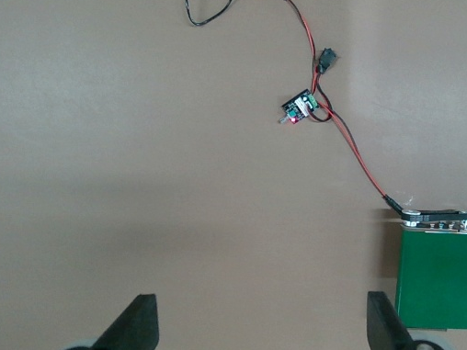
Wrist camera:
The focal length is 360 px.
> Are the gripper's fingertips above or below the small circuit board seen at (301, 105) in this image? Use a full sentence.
The gripper's fingertips appear below the small circuit board seen at (301, 105) in the image.
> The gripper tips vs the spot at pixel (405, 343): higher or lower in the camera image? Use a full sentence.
In the camera image, the gripper tips appear higher than the spot at pixel (405, 343).
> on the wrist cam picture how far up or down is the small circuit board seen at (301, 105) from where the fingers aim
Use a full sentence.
In the wrist view, the vertical jog that puts the tool tip in line with the small circuit board seen at (301, 105) is 4.9 inches up.
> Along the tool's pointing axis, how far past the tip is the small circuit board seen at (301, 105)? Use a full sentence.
The approach depth from the fingertips to the small circuit board seen at (301, 105) is about 16.0 inches.
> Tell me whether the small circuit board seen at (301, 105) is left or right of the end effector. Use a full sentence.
Relative to the gripper, the small circuit board seen at (301, 105) is on the right.
